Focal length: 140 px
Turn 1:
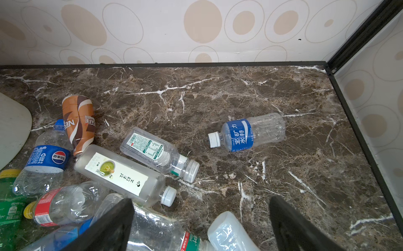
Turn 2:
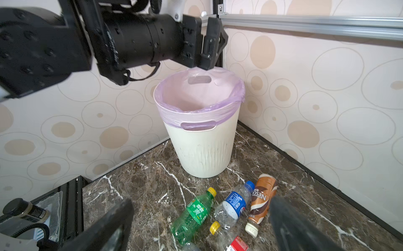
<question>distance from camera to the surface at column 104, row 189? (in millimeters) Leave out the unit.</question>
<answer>529</answer>
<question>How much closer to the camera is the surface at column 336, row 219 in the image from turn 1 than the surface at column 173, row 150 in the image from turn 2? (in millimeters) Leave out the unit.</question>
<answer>364</answer>
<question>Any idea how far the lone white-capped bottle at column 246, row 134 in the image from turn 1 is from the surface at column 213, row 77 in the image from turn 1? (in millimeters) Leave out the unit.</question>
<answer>219</answer>
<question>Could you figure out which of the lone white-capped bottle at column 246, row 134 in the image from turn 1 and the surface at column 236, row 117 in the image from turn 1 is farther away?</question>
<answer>surface at column 236, row 117 in the image from turn 1</answer>
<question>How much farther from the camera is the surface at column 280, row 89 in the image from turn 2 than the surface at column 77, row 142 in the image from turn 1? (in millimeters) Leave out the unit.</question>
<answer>202</answer>
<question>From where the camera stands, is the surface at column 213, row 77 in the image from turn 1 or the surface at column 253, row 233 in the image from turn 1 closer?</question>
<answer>surface at column 253, row 233 in the image from turn 1</answer>
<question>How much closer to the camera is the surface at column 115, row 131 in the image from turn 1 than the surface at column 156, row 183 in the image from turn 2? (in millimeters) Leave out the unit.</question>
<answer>164</answer>
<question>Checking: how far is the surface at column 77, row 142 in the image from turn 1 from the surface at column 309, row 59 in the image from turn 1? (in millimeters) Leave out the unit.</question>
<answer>692</answer>
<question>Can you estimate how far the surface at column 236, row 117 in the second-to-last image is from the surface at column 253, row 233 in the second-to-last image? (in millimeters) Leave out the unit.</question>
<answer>237</answer>
